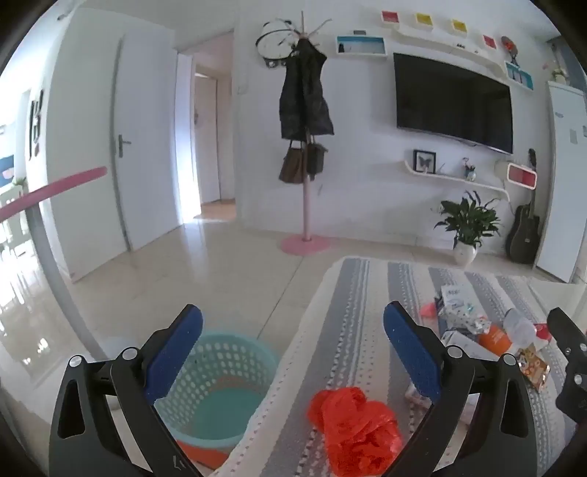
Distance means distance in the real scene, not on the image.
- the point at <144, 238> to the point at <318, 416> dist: 205.2 cm
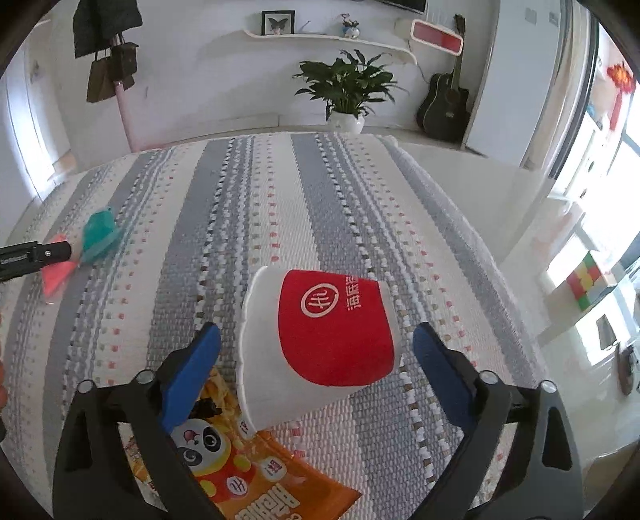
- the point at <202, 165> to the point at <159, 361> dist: 23.0 cm
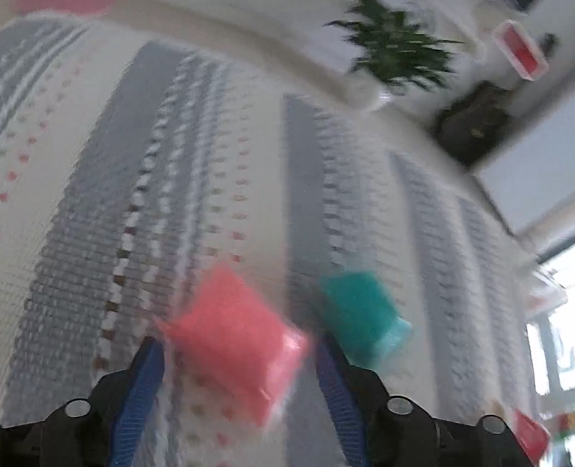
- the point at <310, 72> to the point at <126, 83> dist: 126.9 cm
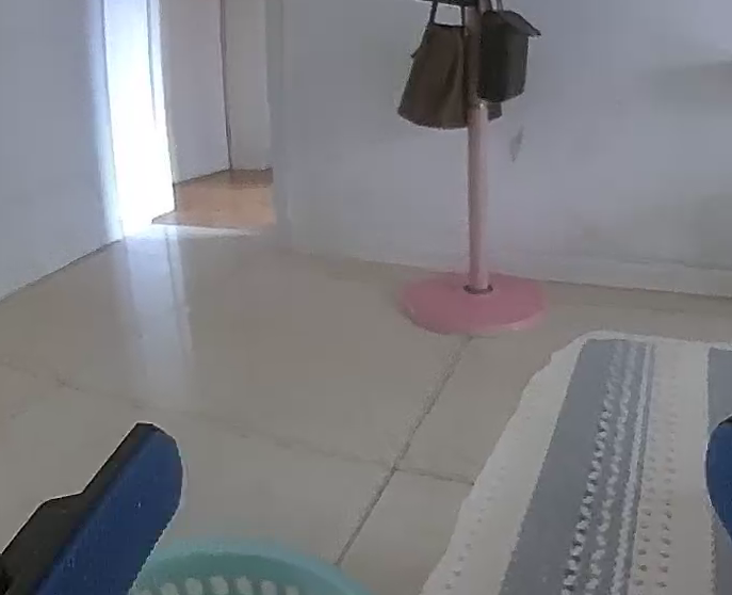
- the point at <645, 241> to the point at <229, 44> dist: 256.8 cm
